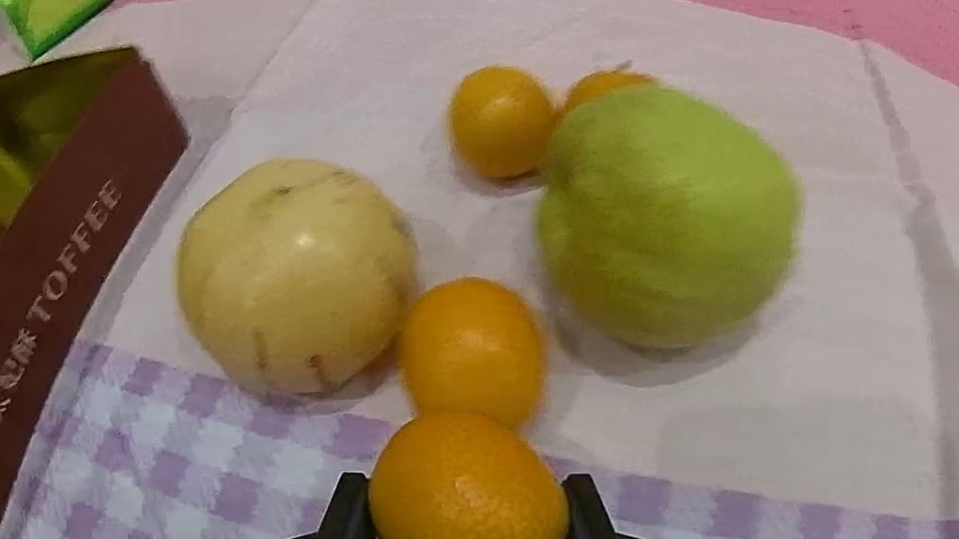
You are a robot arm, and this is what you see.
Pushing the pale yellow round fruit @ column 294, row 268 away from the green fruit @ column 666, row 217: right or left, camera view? left
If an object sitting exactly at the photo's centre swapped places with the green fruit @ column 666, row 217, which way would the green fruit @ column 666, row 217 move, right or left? left
